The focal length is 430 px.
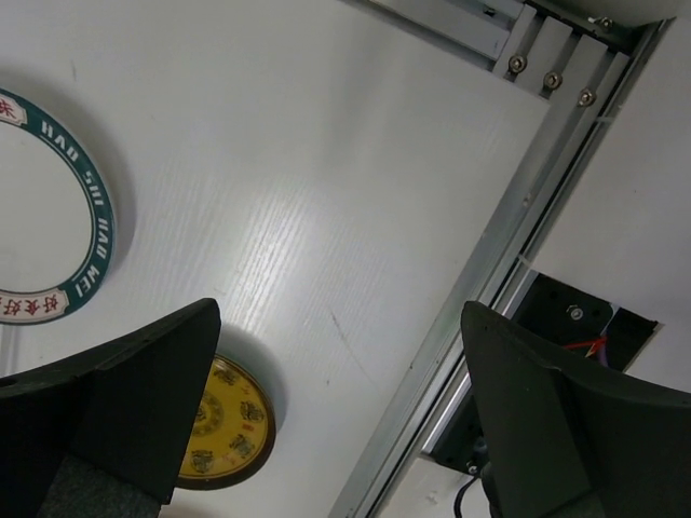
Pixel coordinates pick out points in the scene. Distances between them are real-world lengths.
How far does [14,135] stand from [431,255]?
1.044 feet

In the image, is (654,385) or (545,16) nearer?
(654,385)

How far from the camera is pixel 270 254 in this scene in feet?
1.10

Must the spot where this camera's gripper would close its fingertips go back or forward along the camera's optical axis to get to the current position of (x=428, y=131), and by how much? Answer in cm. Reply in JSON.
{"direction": "forward", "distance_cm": 15.5}

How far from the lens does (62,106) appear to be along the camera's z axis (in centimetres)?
29.9

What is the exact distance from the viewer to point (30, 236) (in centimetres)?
32.4

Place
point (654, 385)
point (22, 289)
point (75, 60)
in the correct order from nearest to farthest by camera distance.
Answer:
point (654, 385) < point (75, 60) < point (22, 289)

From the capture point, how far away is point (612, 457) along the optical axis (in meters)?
0.06

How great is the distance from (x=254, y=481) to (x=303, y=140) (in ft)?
1.07

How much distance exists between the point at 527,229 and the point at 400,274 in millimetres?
107

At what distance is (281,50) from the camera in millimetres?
287

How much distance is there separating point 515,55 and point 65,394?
0.32m

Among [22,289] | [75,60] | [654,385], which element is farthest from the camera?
[22,289]

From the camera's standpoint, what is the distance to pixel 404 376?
0.37 m

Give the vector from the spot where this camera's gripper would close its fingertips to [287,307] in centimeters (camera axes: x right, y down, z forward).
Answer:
(-5.0, 2.3, 20.0)

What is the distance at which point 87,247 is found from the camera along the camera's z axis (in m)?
0.32

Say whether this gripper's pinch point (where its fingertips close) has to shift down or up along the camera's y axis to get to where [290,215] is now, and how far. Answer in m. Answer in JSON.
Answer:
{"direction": "up", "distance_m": 0.050}

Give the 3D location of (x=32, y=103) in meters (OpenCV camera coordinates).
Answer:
(-0.215, -0.102, 0.280)

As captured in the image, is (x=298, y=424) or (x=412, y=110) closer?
(x=412, y=110)

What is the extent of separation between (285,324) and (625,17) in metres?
0.33

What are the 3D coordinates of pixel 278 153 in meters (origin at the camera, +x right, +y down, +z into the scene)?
(-0.056, -0.075, 0.310)

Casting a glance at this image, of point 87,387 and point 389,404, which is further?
point 389,404

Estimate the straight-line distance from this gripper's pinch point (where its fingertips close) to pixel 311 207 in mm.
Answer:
184

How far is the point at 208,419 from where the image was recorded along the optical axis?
0.38 m

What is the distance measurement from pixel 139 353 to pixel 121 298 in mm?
290

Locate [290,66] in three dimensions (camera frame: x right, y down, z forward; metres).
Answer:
(-0.044, -0.131, 0.291)

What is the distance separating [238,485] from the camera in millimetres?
410
